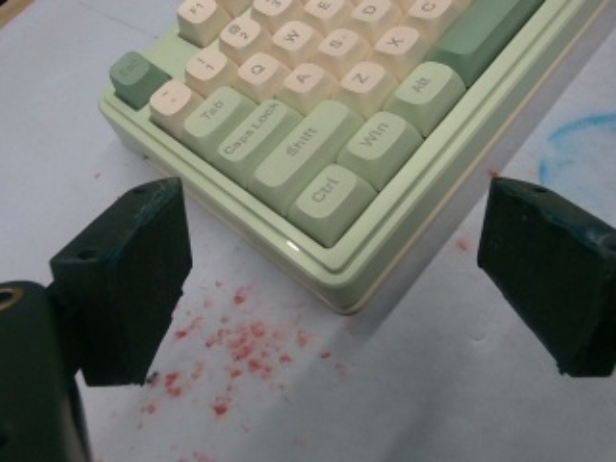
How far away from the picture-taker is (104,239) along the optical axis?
0.08m

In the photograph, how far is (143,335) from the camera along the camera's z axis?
0.272 ft

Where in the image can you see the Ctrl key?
[324, 193]

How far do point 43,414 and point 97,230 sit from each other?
0.125ft

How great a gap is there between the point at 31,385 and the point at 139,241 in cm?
3.3

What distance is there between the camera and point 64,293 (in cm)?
7.3

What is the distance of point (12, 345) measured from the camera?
0.198 feet

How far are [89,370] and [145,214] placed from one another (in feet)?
0.10

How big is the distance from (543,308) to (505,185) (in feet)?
0.10

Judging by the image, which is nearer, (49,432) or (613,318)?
(49,432)

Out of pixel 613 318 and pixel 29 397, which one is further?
pixel 613 318

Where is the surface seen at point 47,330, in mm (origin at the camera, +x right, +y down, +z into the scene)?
(-39, 15, 63)

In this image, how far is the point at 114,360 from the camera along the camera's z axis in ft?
0.25

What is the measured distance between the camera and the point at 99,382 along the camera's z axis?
0.08 metres

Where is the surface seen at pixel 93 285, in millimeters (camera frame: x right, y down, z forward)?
(-37, 9, 72)

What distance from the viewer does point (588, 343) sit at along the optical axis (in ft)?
0.25

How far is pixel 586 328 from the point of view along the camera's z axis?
77 millimetres
